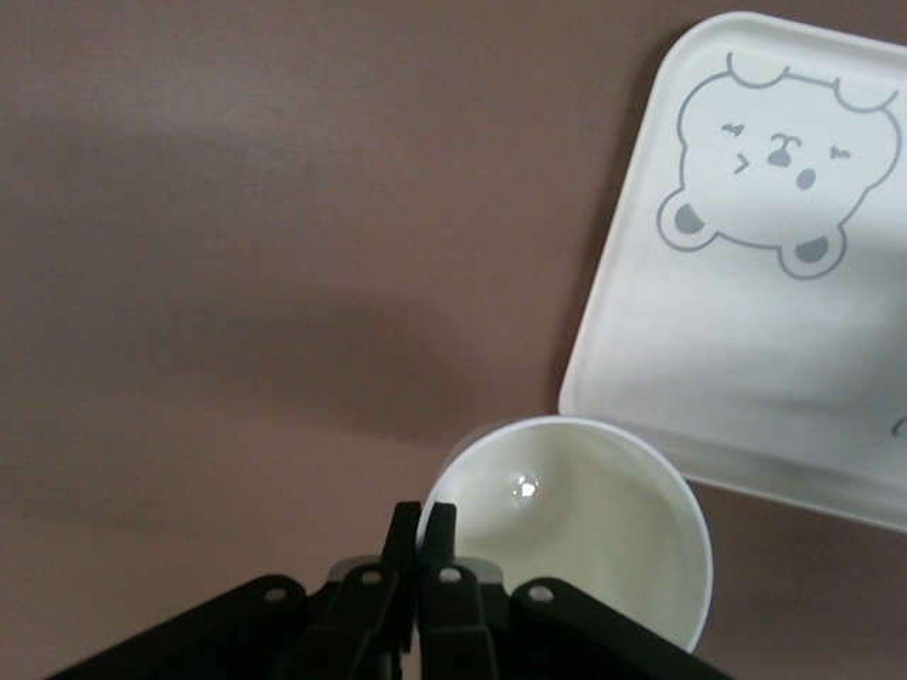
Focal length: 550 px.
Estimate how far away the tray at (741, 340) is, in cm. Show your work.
Real size: about 22.7 cm
Edges: (727, 487), (834, 32)
Size in the image = sqrt((834 - 727)^2 + (487 - 32)^2) = 467 px
Depth = focal length * real size / size in the image = 550 * 22.7 / 467 = 26.7 cm
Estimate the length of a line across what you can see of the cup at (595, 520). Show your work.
Real size: about 8.0 cm
Edges: (442, 469), (712, 559)
Size in the image = sqrt((712 - 442)^2 + (559 - 469)^2) = 285 px
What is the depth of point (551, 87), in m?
0.260
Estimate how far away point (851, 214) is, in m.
0.262
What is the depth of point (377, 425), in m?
0.319
